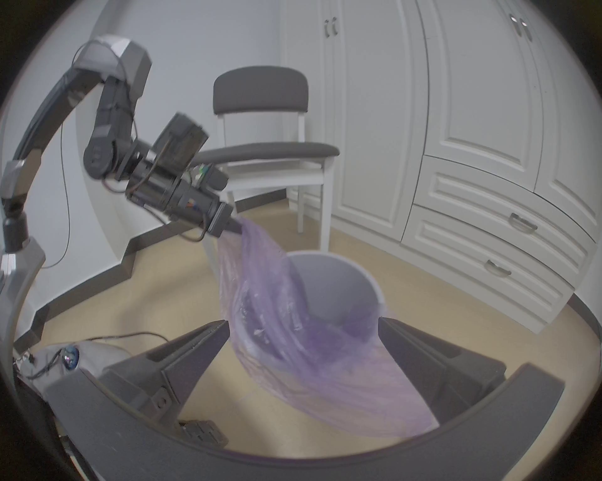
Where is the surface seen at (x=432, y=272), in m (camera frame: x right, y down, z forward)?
(0.552, 0.132, 0.563)

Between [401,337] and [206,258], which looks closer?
[401,337]

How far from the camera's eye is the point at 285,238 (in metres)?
0.838

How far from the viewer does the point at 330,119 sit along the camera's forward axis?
63.9 cm

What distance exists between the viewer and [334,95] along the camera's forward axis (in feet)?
1.856

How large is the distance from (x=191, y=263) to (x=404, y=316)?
87.4 cm

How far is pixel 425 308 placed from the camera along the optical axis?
441 millimetres

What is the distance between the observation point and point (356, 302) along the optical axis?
11.51 inches

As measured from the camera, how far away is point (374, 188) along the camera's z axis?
2.081 feet

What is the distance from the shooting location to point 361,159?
62.6cm

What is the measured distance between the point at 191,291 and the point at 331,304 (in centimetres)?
50.9

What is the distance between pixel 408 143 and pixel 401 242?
392mm

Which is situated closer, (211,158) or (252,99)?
(211,158)

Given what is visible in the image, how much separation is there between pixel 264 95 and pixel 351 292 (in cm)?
73.9

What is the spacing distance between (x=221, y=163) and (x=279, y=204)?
3.216ft

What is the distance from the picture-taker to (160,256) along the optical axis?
27.51 inches

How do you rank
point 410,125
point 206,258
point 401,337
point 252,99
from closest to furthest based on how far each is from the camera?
point 401,337, point 410,125, point 252,99, point 206,258

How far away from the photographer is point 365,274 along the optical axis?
0.268 meters

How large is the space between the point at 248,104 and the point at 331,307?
29.76 inches

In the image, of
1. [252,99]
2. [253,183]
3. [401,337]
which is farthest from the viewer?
[252,99]

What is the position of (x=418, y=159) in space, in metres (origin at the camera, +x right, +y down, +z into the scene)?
(0.411, -0.286, 0.455)

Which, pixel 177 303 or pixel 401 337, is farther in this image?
pixel 177 303

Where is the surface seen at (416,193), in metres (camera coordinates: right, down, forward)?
(0.425, -0.177, 0.507)
